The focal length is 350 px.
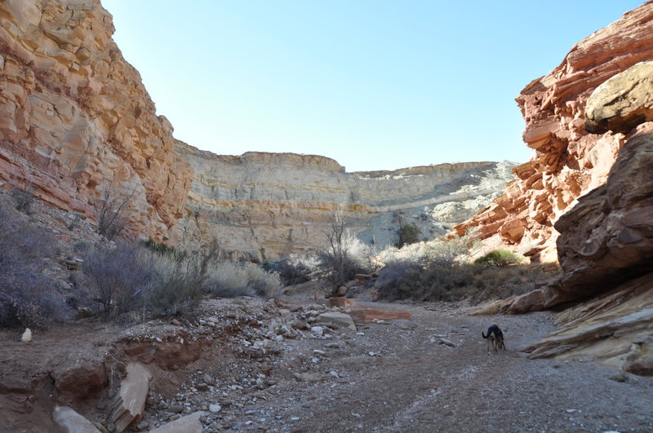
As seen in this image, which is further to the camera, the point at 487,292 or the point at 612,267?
the point at 487,292

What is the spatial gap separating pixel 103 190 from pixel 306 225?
2824 cm

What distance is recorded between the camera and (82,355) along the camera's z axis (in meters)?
3.36

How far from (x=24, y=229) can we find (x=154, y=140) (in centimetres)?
1569

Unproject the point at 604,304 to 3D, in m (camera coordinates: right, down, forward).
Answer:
(4.69, 1.49, 5.96)

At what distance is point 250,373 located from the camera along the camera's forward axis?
15.1 ft

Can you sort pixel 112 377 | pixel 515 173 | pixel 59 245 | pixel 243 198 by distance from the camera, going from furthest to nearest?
pixel 243 198 > pixel 515 173 > pixel 59 245 > pixel 112 377

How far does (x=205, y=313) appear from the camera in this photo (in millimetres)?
5457

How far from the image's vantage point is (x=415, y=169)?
179 feet

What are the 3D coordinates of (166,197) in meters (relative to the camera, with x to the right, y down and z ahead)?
(-9.89, -1.16, 21.88)

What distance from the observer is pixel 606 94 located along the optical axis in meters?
7.08

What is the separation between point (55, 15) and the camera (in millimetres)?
14750

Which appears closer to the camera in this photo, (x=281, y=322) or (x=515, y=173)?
(x=281, y=322)

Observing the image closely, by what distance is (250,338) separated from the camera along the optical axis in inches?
216

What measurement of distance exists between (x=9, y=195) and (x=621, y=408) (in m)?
12.8

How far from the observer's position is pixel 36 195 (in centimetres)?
1088

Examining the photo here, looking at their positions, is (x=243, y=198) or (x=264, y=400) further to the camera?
(x=243, y=198)

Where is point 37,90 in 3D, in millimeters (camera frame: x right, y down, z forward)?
(-10764, -4689, 13164)

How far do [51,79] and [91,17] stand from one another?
4.40 m

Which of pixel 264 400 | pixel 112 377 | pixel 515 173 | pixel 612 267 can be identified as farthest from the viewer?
pixel 515 173

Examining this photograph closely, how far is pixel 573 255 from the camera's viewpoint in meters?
7.39

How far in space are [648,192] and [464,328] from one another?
163 inches

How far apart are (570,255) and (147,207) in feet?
59.0
